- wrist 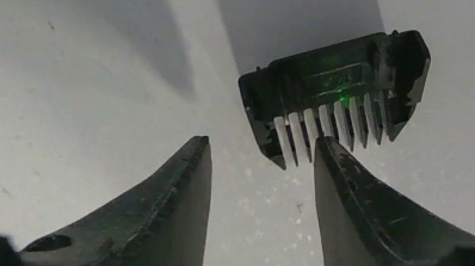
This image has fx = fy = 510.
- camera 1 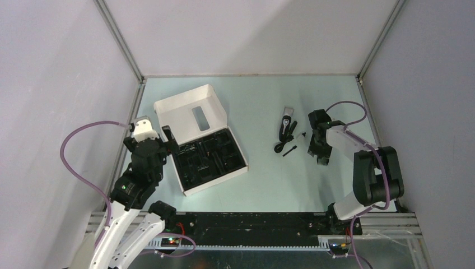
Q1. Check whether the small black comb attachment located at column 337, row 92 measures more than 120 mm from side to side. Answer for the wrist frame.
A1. No

